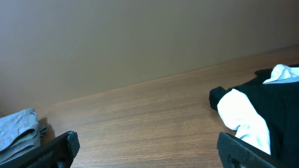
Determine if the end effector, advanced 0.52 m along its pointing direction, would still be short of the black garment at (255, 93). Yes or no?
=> No
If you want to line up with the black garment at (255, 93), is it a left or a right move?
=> Right
